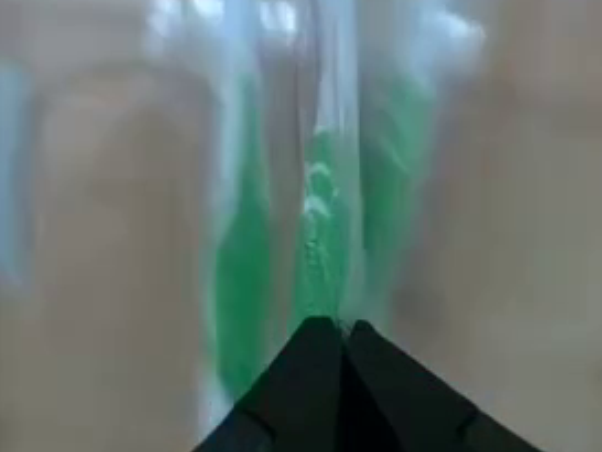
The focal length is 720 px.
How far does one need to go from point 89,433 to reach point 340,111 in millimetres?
86

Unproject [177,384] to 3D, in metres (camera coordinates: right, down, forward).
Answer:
(-0.026, 0.033, 0.149)

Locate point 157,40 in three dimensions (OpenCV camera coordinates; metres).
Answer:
(-0.028, -0.036, 0.139)

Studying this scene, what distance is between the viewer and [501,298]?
148 millimetres

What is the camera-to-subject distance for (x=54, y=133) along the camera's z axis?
0.463ft

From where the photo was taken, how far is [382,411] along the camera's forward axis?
7.6cm

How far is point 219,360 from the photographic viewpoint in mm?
148

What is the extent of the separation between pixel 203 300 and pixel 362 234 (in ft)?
0.115

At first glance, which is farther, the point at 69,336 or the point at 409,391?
the point at 69,336

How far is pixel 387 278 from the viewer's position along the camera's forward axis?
0.147 metres

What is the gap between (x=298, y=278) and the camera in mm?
146

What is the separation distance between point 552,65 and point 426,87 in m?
0.025

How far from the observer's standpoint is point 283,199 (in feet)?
0.471

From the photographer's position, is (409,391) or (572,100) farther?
(572,100)

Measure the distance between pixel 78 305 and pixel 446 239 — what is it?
0.252 ft

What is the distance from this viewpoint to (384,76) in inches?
5.53

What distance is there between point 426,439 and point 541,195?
89 millimetres

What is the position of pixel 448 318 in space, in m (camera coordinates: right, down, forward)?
(0.030, 0.019, 0.149)

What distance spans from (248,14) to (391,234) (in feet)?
0.170

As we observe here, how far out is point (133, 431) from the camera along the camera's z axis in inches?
5.92

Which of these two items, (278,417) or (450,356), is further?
(450,356)
